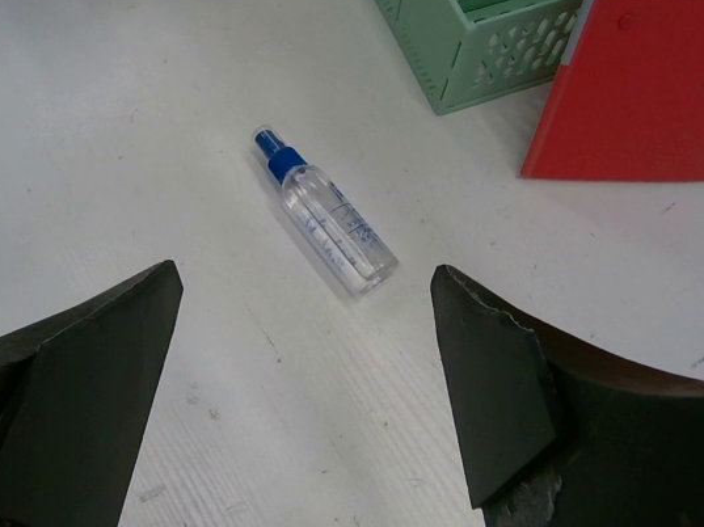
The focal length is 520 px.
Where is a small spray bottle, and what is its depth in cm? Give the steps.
Location: (319, 209)
Endpoints: (255, 133), (378, 281)
Size in the image = √((378 - 255)² + (281 - 133)²) = 192 px
True size ≈ 13.1 cm
Depth = focal length × true size / size in the image = 520 × 13.1 / 192 = 35.5 cm
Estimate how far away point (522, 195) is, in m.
0.36
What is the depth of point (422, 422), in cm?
29.7
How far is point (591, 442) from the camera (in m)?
0.06
